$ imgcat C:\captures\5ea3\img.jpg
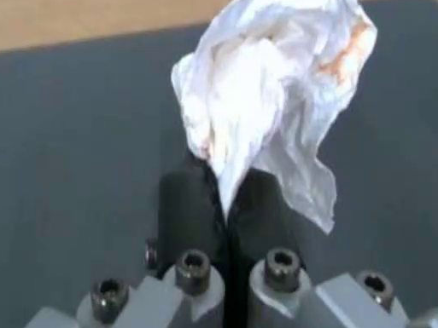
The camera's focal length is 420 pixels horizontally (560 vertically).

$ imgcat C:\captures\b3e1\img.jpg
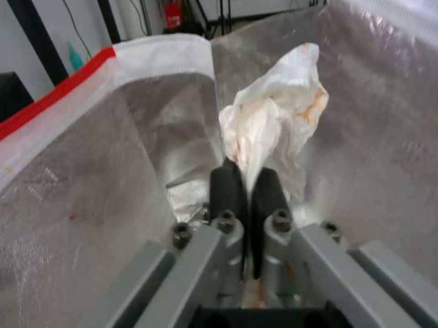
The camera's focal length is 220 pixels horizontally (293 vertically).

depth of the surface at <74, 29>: 93 centimetres
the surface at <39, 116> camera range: 18 centimetres
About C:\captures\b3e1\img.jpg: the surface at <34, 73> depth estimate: 78 centimetres
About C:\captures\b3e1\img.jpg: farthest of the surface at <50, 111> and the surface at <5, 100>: the surface at <5, 100>
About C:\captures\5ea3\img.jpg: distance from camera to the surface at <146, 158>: 16 centimetres
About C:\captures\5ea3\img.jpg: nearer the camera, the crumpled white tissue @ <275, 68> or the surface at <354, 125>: the crumpled white tissue @ <275, 68>
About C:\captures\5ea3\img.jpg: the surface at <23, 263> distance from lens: 13 centimetres
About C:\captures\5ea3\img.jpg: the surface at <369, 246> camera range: 14 centimetres
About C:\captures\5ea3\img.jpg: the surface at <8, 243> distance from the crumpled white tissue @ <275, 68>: 10 centimetres
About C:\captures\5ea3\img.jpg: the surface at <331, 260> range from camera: 14 centimetres
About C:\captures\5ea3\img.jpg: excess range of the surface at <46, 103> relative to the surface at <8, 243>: 3 centimetres
